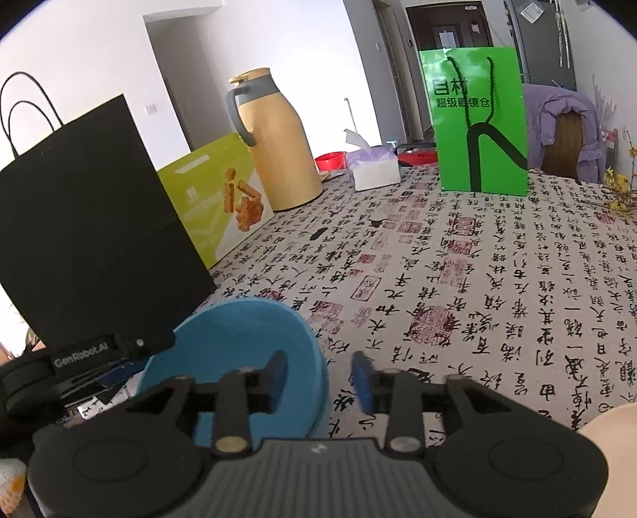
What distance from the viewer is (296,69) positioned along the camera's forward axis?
2.440 m

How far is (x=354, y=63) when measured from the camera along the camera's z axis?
2.165 meters

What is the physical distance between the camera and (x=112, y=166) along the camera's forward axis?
284 mm

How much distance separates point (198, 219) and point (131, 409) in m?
0.468

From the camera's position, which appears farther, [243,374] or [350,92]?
[350,92]

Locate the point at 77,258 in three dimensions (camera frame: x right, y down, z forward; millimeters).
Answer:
(-294, -35, 268)

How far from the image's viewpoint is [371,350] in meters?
0.288

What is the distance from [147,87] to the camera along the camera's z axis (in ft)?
6.165

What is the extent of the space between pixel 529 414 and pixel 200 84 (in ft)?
14.345

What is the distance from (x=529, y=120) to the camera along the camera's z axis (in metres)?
0.774

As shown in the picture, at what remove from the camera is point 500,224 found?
1.277 ft

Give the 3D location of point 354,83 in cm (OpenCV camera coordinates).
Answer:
(33.4, -193.9, 231.6)

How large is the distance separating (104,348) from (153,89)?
9.642 ft

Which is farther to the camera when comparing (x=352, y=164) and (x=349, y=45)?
(x=349, y=45)

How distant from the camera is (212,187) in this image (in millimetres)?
492

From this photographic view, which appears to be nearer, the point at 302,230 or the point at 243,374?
the point at 243,374

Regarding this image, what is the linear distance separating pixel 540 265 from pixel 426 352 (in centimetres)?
20.4
